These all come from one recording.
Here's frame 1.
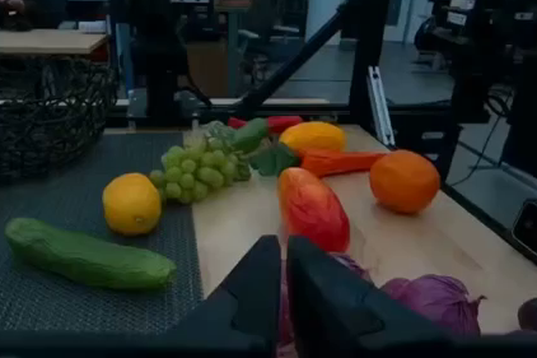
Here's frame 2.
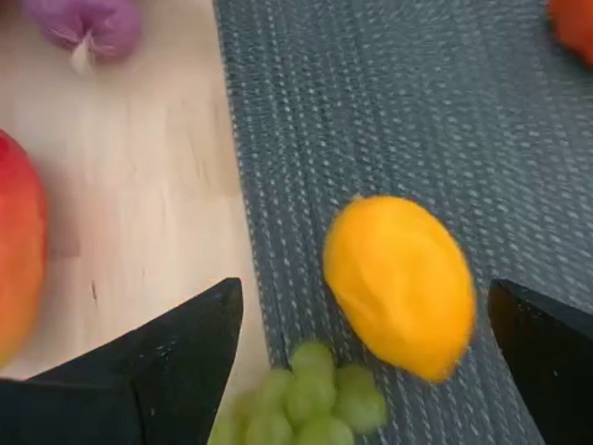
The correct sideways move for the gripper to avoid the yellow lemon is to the left.
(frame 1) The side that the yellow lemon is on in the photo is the left.
